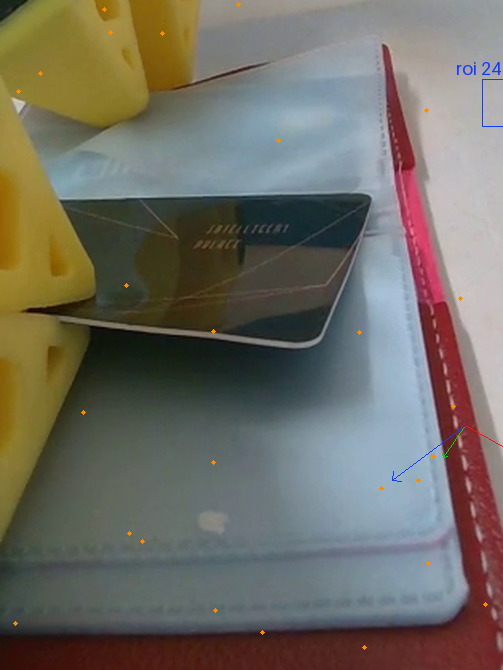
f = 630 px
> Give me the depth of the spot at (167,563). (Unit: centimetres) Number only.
7
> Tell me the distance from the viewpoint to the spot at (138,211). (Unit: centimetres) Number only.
12
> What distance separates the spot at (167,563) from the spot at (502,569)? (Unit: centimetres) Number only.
4
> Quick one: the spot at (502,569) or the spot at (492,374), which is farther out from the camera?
spot at (492,374)
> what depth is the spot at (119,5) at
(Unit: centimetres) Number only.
14
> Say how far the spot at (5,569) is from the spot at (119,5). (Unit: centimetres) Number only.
12
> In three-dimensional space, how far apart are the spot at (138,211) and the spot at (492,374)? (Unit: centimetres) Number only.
7
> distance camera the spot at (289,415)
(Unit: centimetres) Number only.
8
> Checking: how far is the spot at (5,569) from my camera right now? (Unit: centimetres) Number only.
7
